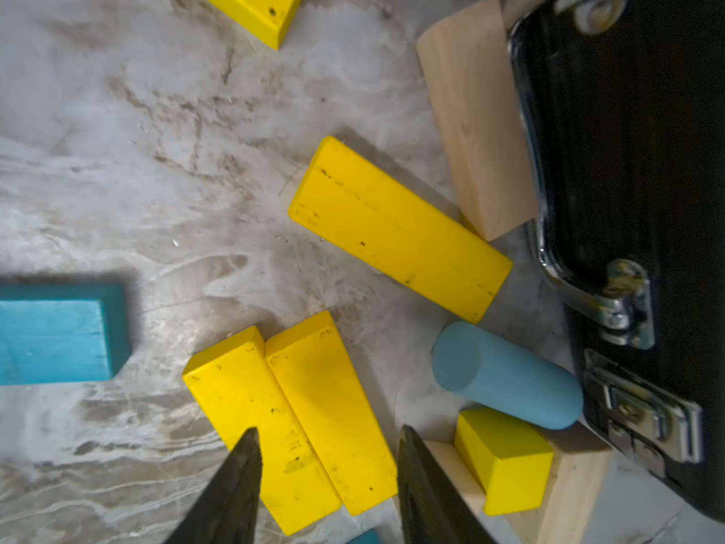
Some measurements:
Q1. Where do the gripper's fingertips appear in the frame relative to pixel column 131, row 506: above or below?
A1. The gripper's fingertips appear above pixel column 131, row 506 in the frame.

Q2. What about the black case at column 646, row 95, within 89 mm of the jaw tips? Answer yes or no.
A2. No.

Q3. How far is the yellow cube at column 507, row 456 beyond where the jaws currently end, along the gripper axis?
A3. About 2.4 cm along the axis.

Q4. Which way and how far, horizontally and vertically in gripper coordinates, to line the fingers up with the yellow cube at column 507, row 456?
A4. Go 7.7 cm to the right and 4.0 cm down.

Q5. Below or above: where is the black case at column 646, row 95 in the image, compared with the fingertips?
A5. In the image, the black case at column 646, row 95 is above the fingertips.

